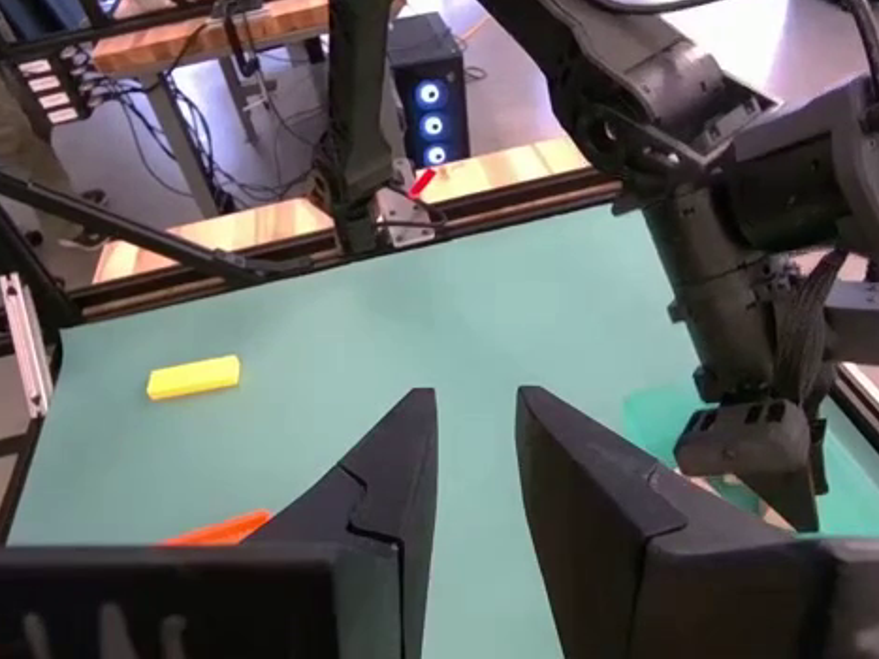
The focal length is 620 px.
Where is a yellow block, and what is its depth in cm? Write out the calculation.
Position in the image: (206, 375)
Opposite edges: (148, 386), (239, 369)
Apparent span = √((239 - 148)² + (386 - 369)²) = 93 px
True span ≈ 9.6 cm
Distance from the camera = focal length × true span / apparent span = 620 × 9.6 / 93 = 64.0 cm
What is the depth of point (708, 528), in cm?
6.1
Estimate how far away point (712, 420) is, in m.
0.319
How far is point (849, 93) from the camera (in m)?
0.246
